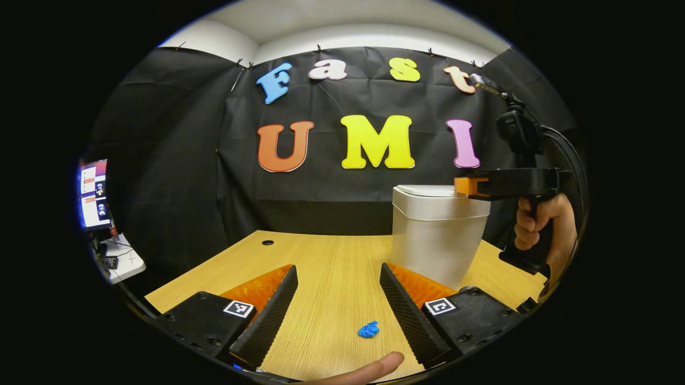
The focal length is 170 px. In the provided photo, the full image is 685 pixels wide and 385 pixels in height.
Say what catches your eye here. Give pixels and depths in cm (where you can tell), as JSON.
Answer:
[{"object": "lit monitor", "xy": [93, 192]}, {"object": "white desktop bin", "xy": [438, 235], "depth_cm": 26.4}, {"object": "small white side table", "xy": [122, 260]}, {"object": "wooden table", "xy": [321, 267], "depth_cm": 47.1}, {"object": "blue crumpled paper", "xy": [368, 329]}]

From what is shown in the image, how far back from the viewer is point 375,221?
2.464 ft

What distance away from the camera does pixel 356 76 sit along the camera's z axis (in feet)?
2.281

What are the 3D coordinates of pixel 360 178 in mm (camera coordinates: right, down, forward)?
(87, -89, 752)

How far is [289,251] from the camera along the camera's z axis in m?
0.576

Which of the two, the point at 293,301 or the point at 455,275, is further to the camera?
the point at 293,301

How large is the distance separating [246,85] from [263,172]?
64.8 cm

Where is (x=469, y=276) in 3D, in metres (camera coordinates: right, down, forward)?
(0.367, 0.262, 0.334)

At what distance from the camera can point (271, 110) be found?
2.470 ft

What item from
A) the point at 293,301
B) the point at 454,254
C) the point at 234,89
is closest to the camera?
the point at 454,254

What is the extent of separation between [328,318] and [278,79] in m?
1.187

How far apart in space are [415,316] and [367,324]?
273 mm

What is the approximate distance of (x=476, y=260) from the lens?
1.342 feet

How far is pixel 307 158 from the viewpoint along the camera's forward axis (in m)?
0.767

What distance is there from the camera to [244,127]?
0.733 metres

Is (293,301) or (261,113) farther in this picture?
(261,113)

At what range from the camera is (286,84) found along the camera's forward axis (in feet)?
2.389

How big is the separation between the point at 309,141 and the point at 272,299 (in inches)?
30.58
